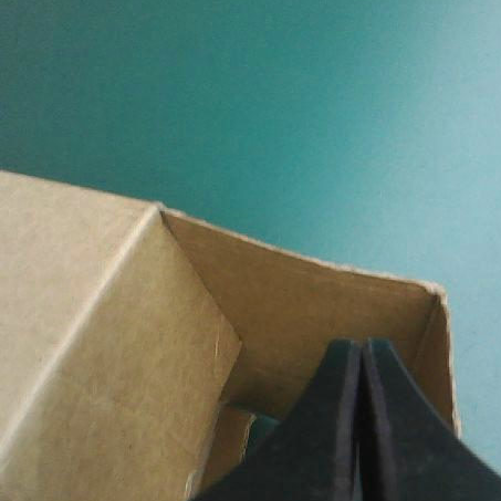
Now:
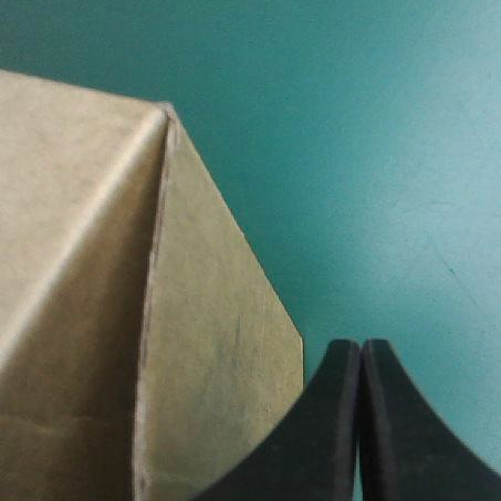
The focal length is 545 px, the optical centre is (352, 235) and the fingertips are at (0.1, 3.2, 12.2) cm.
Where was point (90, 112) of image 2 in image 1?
[112, 206]
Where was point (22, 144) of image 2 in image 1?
[71, 225]
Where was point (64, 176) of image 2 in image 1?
[98, 240]
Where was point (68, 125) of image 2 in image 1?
[99, 214]
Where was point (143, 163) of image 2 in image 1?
[146, 235]
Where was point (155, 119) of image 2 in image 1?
[152, 212]
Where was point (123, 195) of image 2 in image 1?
[133, 256]
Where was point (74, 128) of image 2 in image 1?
[103, 215]
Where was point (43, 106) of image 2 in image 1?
[82, 203]
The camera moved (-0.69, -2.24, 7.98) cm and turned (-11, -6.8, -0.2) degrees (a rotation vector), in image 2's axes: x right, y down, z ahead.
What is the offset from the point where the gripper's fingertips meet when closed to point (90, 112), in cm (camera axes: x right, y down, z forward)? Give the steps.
Same point in image 1: (112, 206)
Lens distortion: small
Without the rotation = (112, 206) rotated by (11, 6.8, 0.2) degrees = (181, 102)
Shift in x = 181 - 90 = 91 px
Pixels from centre = 181 - 352 = -171 px
Depth = (focal length × move right - pixels from centre × move ahead) / shift = (545 × (-0.69) - (-171) × 7.98) / 91 = (-376.05 - (-1364.58)) / 91 = 988.53 / 91 = 10.9 cm
Right of the camera = (x - centre x) × depth / focal length = (90 - 352) × 10.9 / 545 = -5.2 cm
Down from the camera = (y - centre y) × depth / focal length = (112 - 235) × 10.9 / 545 = -2.5 cm
From the fingertips = (right, down, depth) - fingertips = (-5.2, -2.5, 10.9) - (0.1, 3.2, 12.2) = (-5.3, -5.7, -1.3) cm
Would closing now pinch that exact spot? no
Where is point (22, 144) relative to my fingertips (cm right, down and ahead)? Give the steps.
Same point in image 1: (71, 225)
Lens distortion: small
Without the rotation = (71, 225) rotated by (11, 6.8, 0.2) degrees = (144, 121)
Shift in x = 144 - 22 = 122 px
Pixels from centre = 144 - 352 = -208 px
Depth = (focal length × move right - pixels from centre × move ahead) / shift = (545 × (-0.69) - (-208) × 7.98) / 122 = (-376.05 - (-1659.84)) / 122 = 1283.79 / 122 = 10.5 cm
Right of the camera = (x - centre x) × depth / focal length = (22 - 352) × 10.5 / 545 = -6.4 cm
Down from the camera = (y - centre y) × depth / focal length = (144 - 235) × 10.5 / 545 = -1.8 cm
From the fingertips = (right, down, depth) - fingertips = (-6.4, -1.8, 10.5) - (0.1, 3.2, 12.2) = (-6.5, -5.0, -1.7) cm
Would closing now pinch that exact spot? no
